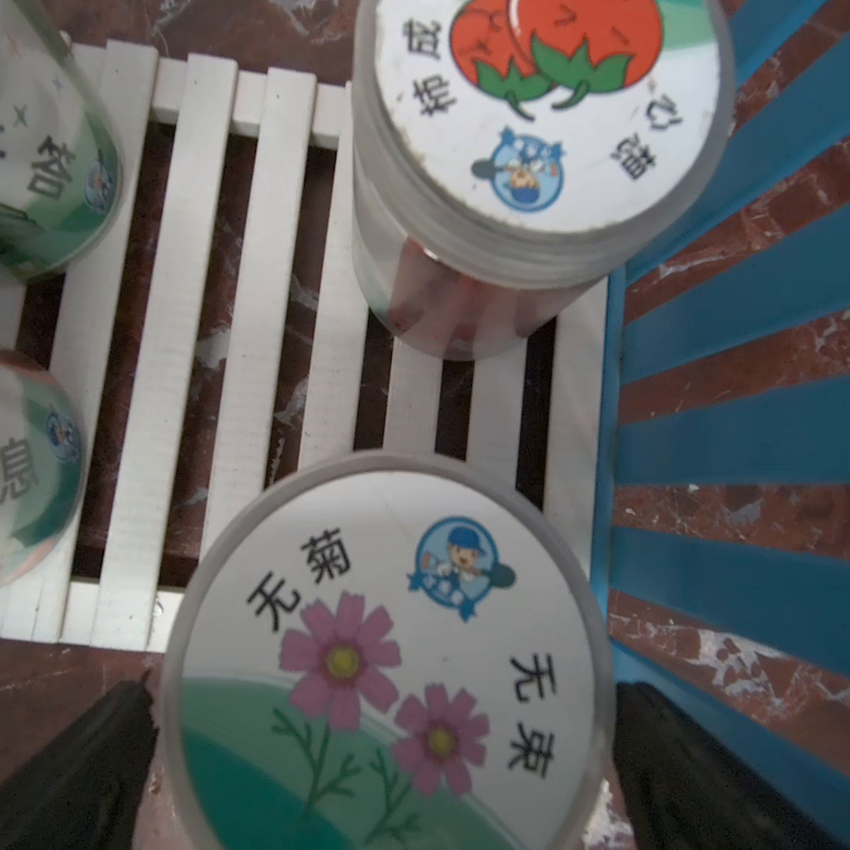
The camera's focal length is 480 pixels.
What's the camera depth reading for the tomato lid at (549, 104)? Report lengths in millimetres.
101 mm.
What three-part shift, in the hand's frame, reaches the pink-flower lid at (389, 668)? Report lengths in millimetres.
1 mm to the right, 21 mm up, 9 mm back.
Determine the lateral and vertical displacement of the end effector required to align it with the tomato lid at (549, 104) in the end effector's frame. Report lengths in millimetres.
34 mm to the right, 100 mm up.
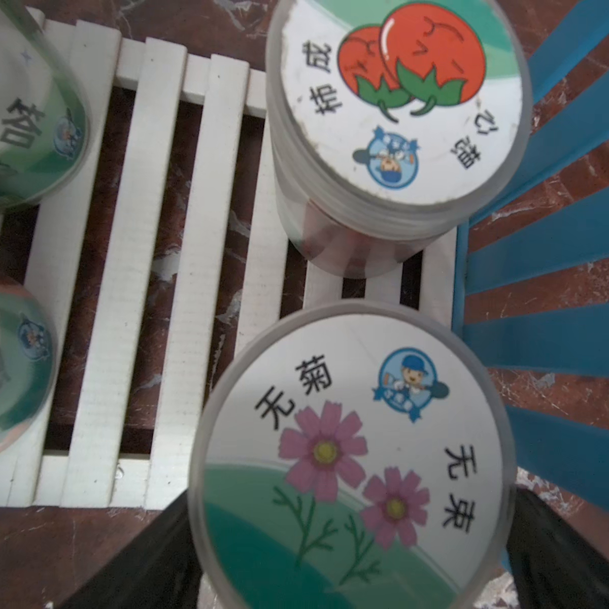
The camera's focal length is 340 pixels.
What's the camera depth reading for the tomato lid at (409, 100)? Report lengths in millimetres.
101 mm.
What three-part shift, in the hand's frame, reaches the pink-flower lid at (351, 480)? Report lengths in millimetres.
2 mm to the left, 15 mm up, 5 mm back.
Determine the lateral and vertical displacement of the end effector required to align it with the tomato lid at (409, 100) in the end effector's frame. Report lengths in millimetres.
15 mm to the right, 94 mm up.
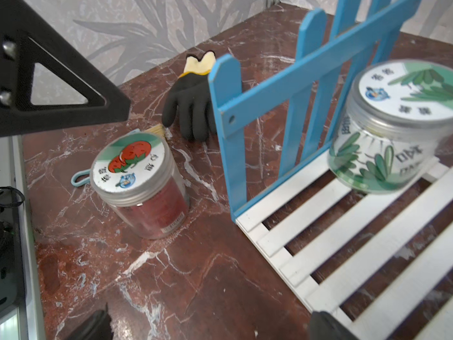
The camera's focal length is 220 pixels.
What's the camera depth reading for the tomato-lidded seed container at (136, 179)? Report lengths in millimetres.
202 mm.
Determine the lateral and vertical displacement of the end effector required to align it with the tomato-lidded seed container at (136, 179) in the end effector's frame. Report lengths in millimetres.
70 mm to the left, 10 mm up.
